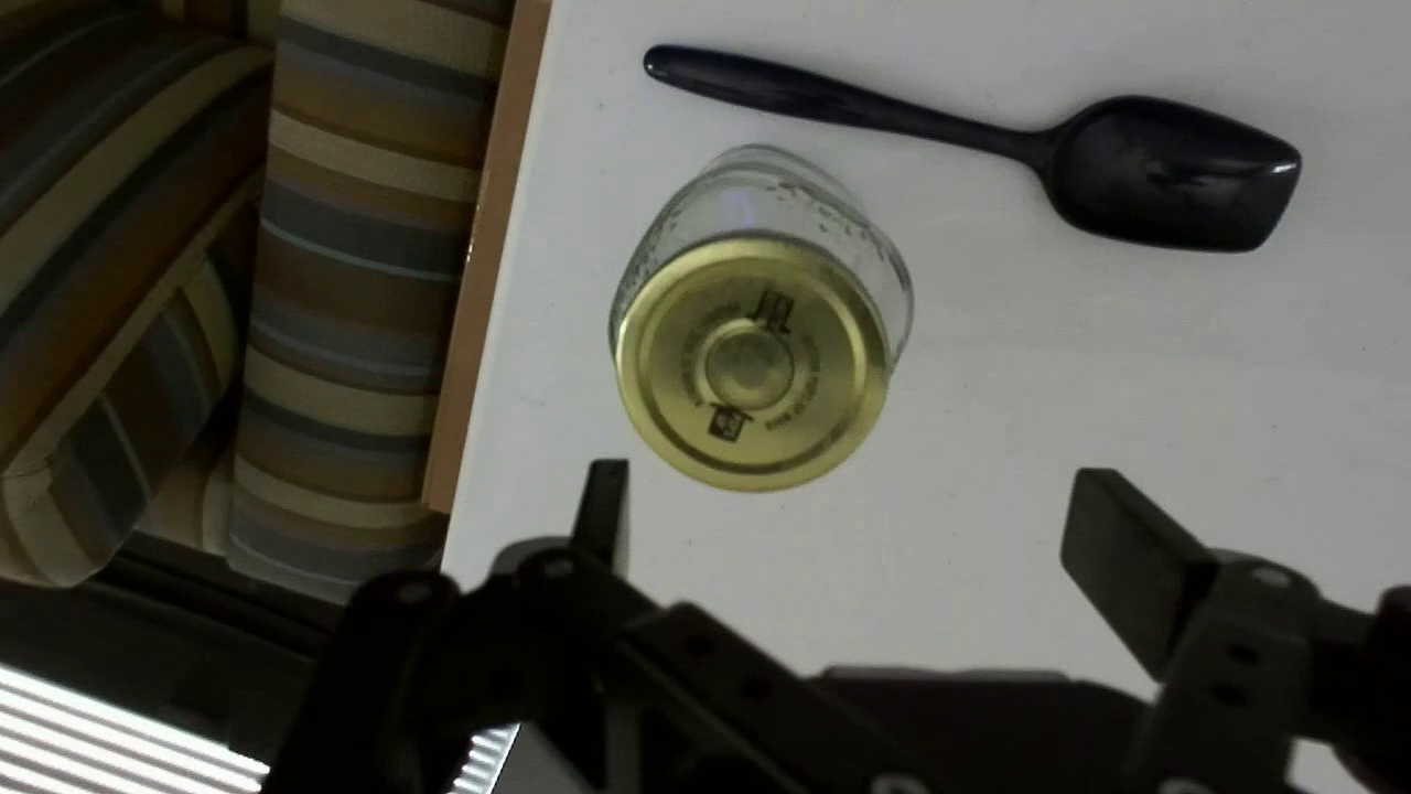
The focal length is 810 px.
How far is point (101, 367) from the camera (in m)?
0.397
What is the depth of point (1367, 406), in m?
0.358
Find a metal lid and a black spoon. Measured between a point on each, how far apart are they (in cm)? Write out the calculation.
Metal lid: pixel (753, 364), depth ≈ 18.6 cm
Black spoon: pixel (973, 131), depth ≈ 32.4 cm
Offset in the image plane ≈ 13.8 cm
Depth offset = 32.4 - 18.6 = 13.8 cm
Distance = √(offset in the image plane² + depth offset²) = √(13.8² + 13.8²) = 19.5 cm
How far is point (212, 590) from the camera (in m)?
0.730
